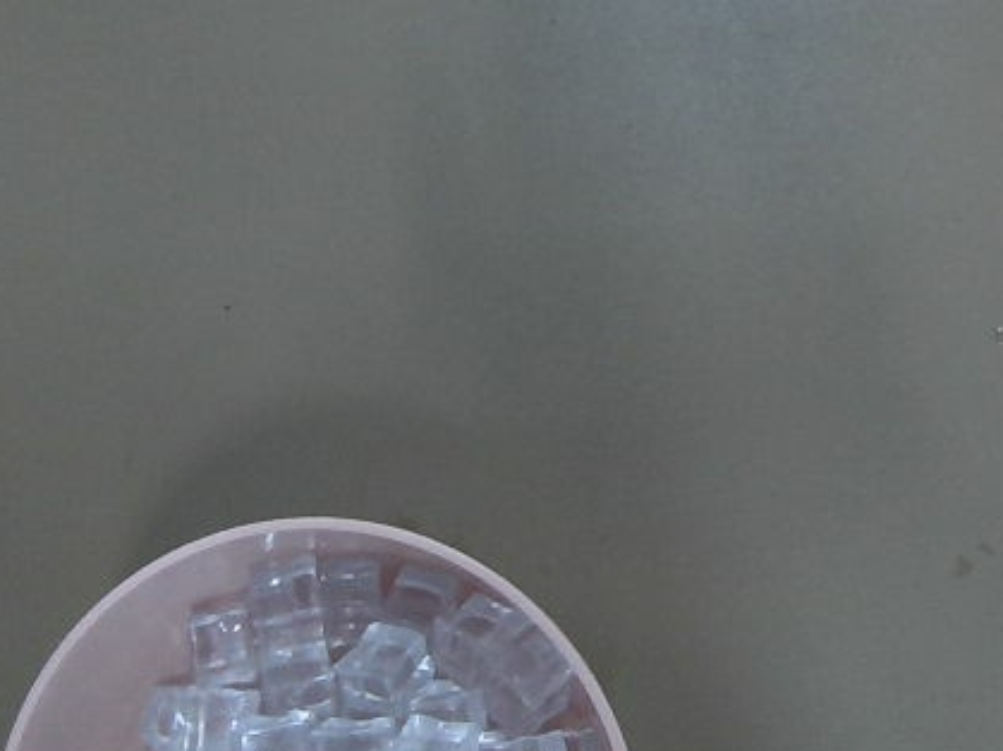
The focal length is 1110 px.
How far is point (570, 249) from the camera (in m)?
0.434
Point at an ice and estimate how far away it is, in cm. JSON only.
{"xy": [388, 663], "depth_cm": 36.7}
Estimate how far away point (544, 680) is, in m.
0.361
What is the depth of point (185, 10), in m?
0.460
